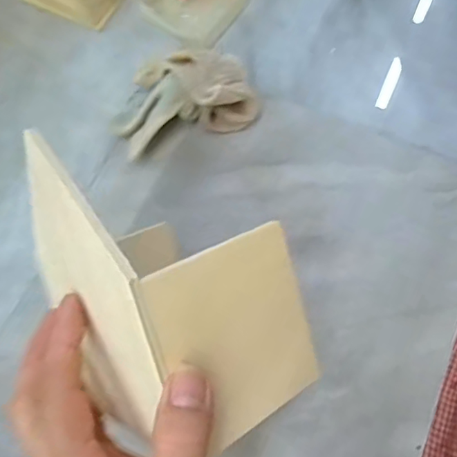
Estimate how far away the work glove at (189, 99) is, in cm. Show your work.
Endpoints: (113, 129), (252, 88)
Physical size ≈ 11.6 cm
Size in the image = √((252 − 113)² + (129 − 88)²) = 145 px
Focal length ≈ 520 px
Depth = focal length × physical size / size in the image = 520 × 11.6 / 145 = 41.6 cm
